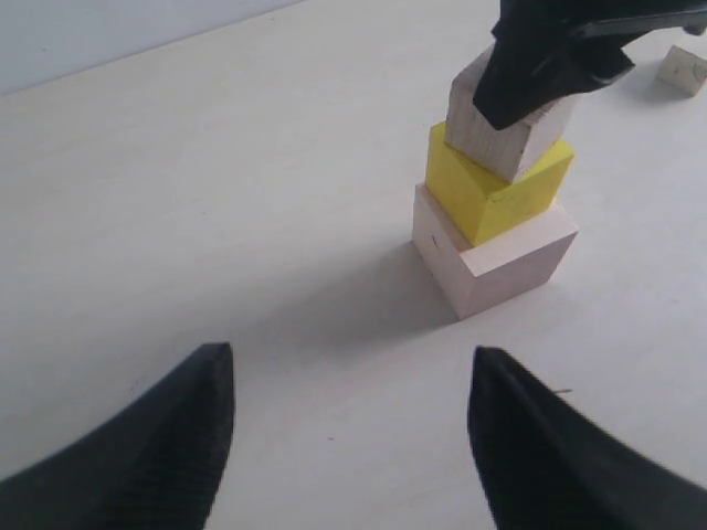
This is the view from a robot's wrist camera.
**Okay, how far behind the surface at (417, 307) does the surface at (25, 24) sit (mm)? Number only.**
99

